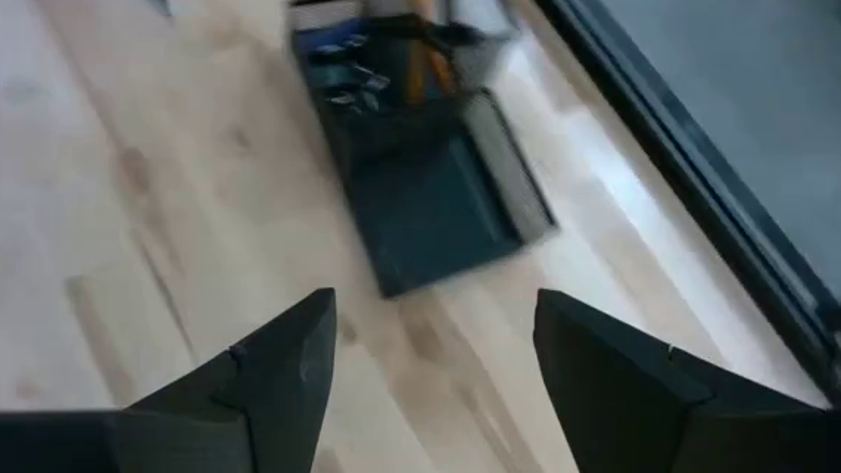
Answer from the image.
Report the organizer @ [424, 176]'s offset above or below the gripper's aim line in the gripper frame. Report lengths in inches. Move the gripper 1 inch down.
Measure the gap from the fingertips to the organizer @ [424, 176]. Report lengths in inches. Around 9 inches to the organizer @ [424, 176].
